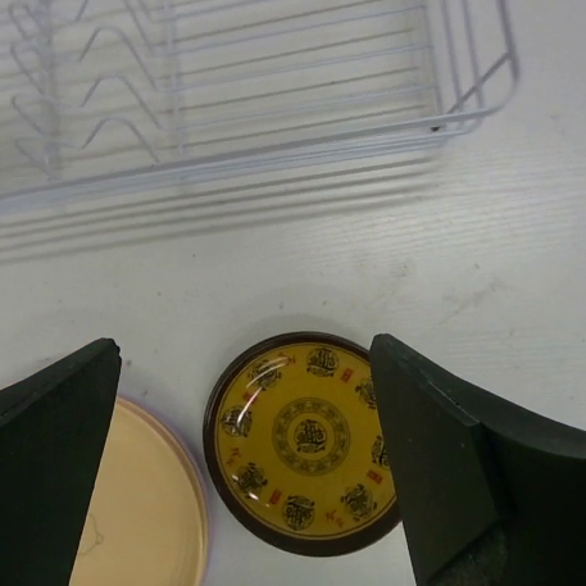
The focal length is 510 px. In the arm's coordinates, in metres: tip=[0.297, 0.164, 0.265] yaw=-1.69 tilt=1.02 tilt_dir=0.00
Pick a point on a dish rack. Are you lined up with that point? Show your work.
Dish rack: at (12, 89)
Where the gripper would land if it went straight down: (312, 350)
Gap right in the image ≈ -0.255 m
Gap up in the image ≈ 0.225 m
Image right, in the arm's axes = (cos(yaw), sin(yaw)) = (cos(-1.69), sin(-1.69)) = (-0.119, -0.993)
Image up, in the arm's axes = (-sin(yaw), cos(yaw)) = (0.993, -0.119)
Move = gap right × image right + gap up × image up = -0.255 × (-0.119, -0.993) + 0.225 × (0.993, -0.119) = (0.254, 0.226) m
Goal = tip + move = (0.297, 0.164) + (0.254, 0.226) = (0.551, 0.390) m
Length of the move = √(0.254² + 0.226²) = 0.340 m
Lined up (within 0.02 m)? 0.340 ≥ 0.02, so no
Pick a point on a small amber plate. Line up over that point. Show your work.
Small amber plate: at (294, 445)
Where the gripper would land if it went straight down: (312, 350)
Gap right in the image ≈ -0.015 m
Gap up in the image ≈ -0.066 m
Image right, in the arm's axes = (cos(yaw), sin(yaw)) = (cos(-1.69), sin(-1.69)) = (-0.119, -0.993)
Image up, in the arm's axes = (-sin(yaw), cos(yaw)) = (0.993, -0.119)
Move = gap right × image right + gap up × image up = -0.015 × (-0.119, -0.993) + (-0.066) × (0.993, -0.119) = (-0.064, 0.023) m
Goal = tip + move = (0.297, 0.164) + (-0.064, 0.023) = (0.233, 0.187) m
Length of the move = √((-0.064)² + 0.023²) = 0.068 m
Already lined up (within 0.02 m)? 0.068 ≥ 0.02, so no
